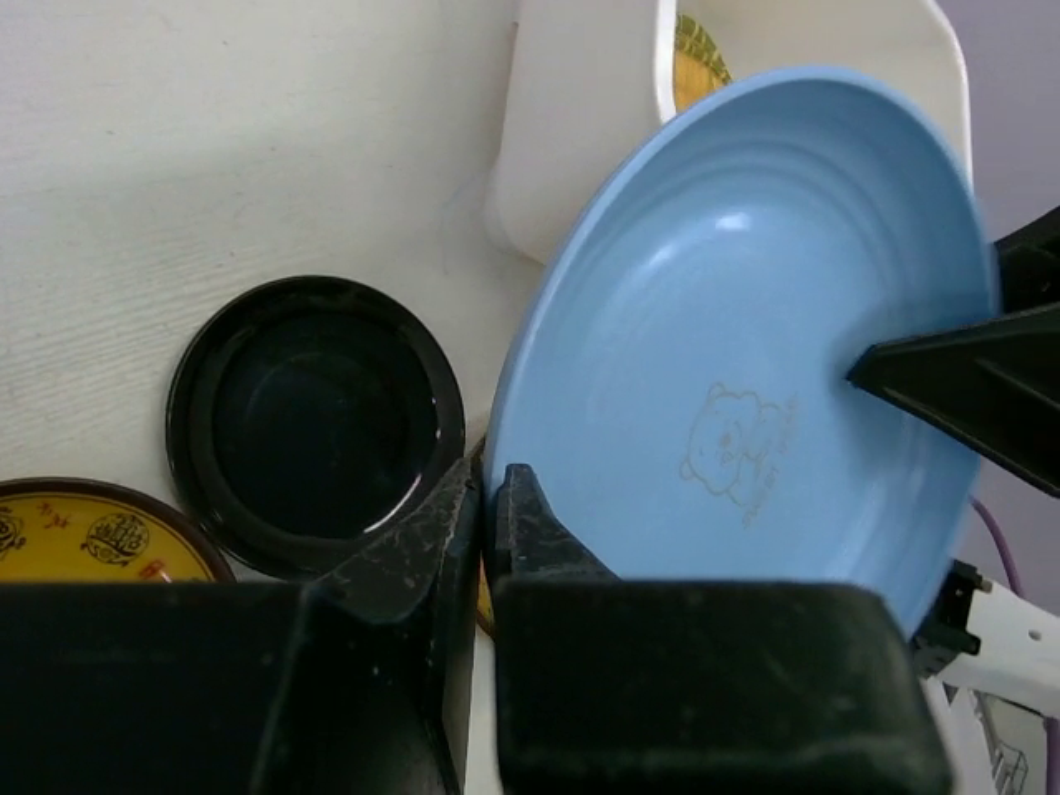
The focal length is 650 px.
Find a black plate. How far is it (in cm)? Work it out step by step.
Position in the image: (315, 414)
Edges: (185, 506), (424, 328)
Size in pixels = √((424 - 185)² + (506 - 328)²) = 298 px
Physical size ≈ 14.7 cm
Depth = focal length × physical size / size in pixels = 650 × 14.7 / 298 = 32.1 cm
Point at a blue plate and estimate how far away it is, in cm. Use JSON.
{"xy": [792, 227], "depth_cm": 19.0}
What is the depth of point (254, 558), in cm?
28.9
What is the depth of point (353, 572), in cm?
8.4
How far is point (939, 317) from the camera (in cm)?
22.1
